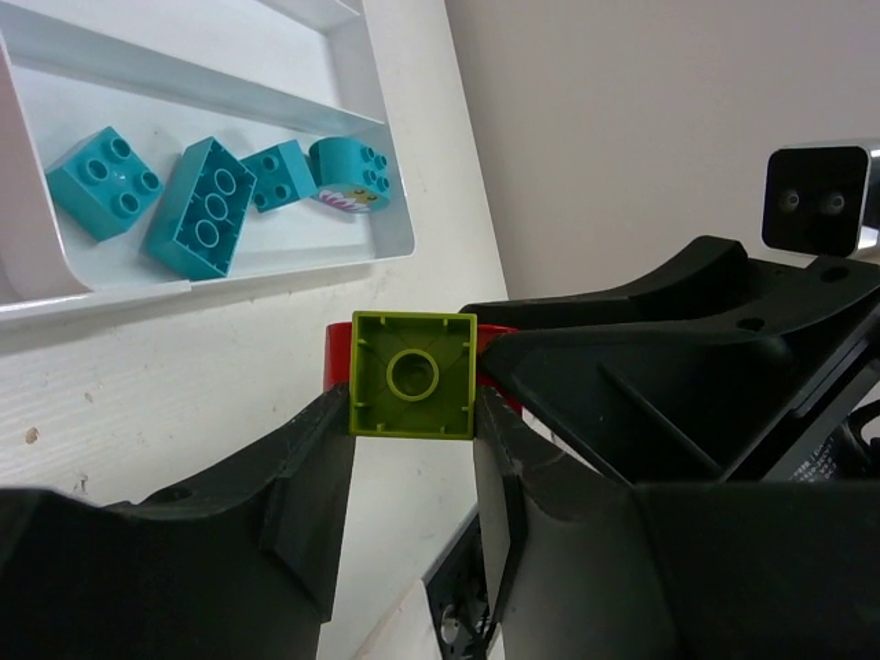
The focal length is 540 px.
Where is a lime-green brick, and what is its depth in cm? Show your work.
Position in the image: (414, 360)
Edge pixels: (351, 374), (475, 376)
Apparent span = √((475 - 351)² + (376 - 374)²) = 124 px
True span ≈ 3.2 cm
Distance from the camera = focal length · true span / apparent span = 540 · 3.2 / 124 = 13.9 cm
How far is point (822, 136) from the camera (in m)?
0.57
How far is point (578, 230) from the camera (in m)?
0.69
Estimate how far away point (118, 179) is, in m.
0.22
